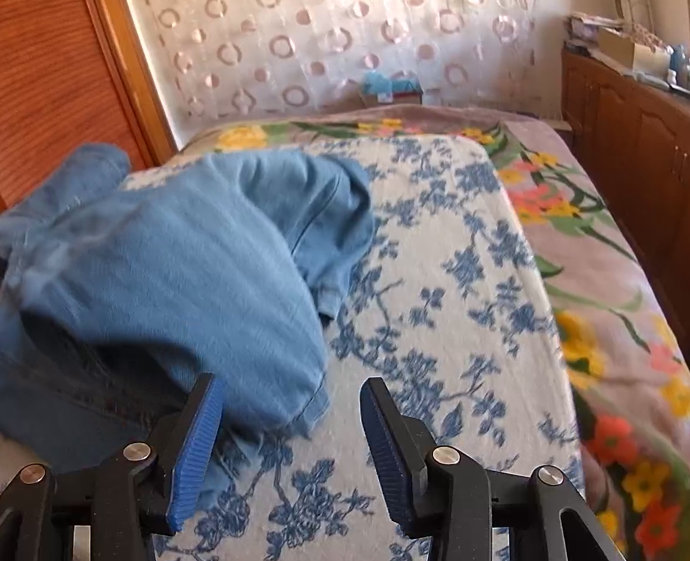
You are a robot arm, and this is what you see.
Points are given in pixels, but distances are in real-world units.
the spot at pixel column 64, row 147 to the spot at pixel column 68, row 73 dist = 27.4 centimetres
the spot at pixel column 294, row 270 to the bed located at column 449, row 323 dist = 9.9 centimetres
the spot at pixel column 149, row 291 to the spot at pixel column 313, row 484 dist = 11.4 centimetres
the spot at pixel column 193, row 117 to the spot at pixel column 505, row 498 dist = 250.8 centimetres
